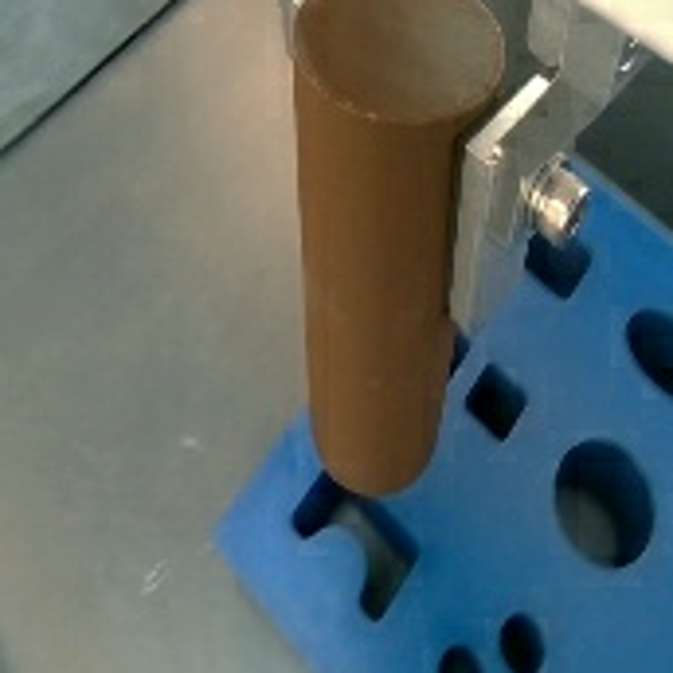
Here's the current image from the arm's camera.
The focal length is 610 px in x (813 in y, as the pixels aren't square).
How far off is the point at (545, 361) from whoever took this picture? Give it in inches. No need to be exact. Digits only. 11
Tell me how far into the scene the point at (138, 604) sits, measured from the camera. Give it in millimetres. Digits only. 309
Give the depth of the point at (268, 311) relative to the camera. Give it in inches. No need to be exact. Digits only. 14
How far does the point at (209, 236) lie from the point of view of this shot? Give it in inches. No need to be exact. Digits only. 15
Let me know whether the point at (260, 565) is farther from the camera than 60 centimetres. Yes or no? no
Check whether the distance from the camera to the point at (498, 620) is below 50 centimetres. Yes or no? yes
